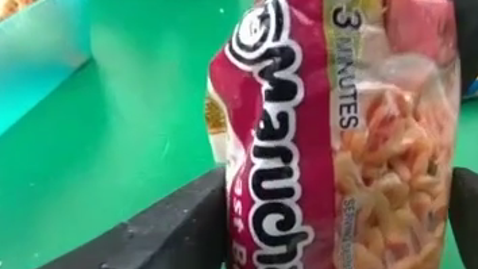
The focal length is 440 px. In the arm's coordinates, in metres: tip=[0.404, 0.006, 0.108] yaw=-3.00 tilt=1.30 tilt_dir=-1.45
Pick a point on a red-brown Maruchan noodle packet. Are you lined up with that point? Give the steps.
Red-brown Maruchan noodle packet: at (331, 110)
Going straight down, the gripper lands at: (341, 185)
Error right in the image ≈ -0.005 m
Error up in the image ≈ -0.009 m (measured parallel to the ground, though from here the point appears above the landing spot)
Image right, in the arm's axes = (cos(yaw), sin(yaw)) = (cos(-3.00), sin(-3.00)) = (-0.990, -0.141)
Image up, in the arm's axes = (-sin(yaw), cos(yaw)) = (0.141, -0.990)
Move = error right × image right + error up × image up = -0.005 × (-0.990, -0.141) + (-0.009) × (0.141, -0.990) = (0.004, 0.010) m
Goal = tip + move = (0.404, 0.006) + (0.004, 0.010) = (0.408, 0.016) m
Distance to move = √(0.004² + 0.010²) = 0.011 m
Lined up (within 0.02 m)? 0.011 < 0.02, so yes
